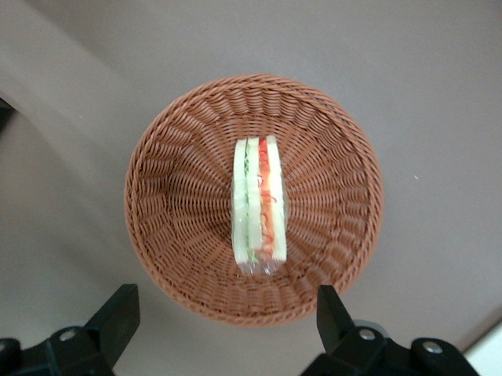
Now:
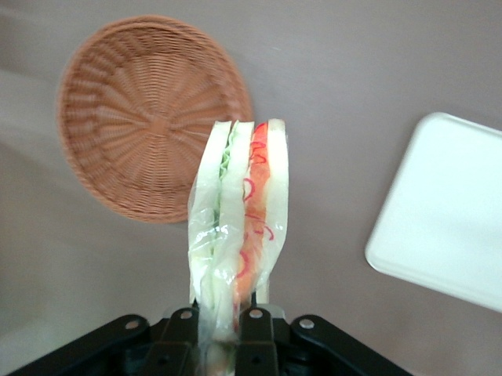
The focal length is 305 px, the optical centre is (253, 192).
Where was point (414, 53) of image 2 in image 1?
out of view
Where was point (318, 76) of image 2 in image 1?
[442, 224]
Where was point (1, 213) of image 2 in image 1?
out of view
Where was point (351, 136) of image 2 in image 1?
[443, 296]
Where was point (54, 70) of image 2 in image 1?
[149, 79]
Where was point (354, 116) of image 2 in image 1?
[456, 278]
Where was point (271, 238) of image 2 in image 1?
moved
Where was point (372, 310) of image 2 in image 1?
out of view
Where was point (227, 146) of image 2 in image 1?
moved
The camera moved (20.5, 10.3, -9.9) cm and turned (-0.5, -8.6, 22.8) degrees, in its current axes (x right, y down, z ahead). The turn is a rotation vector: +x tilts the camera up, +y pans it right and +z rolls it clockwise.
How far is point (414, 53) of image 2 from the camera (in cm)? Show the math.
In image 1: out of view, so can't triangulate
Depth ~ 44.3 cm
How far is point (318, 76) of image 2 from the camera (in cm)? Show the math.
In image 1: (442, 224)
Lens distortion: small
Corrected for the turn = (442, 224) rotated by (0.5, 8.6, -22.8) degrees = (508, 131)
Parallax in x = 508 - 318 = 190 px
Pixels from centre = 508 - 253 = 255 px
Depth = (focal length * move right - pixels from centre * move ahead) / parallax = (305 * 20.5 - 255 * (-9.9)) / 190 = (6252.5 - (-2524.5)) / 190 = 8777 / 190 = 46.2 cm
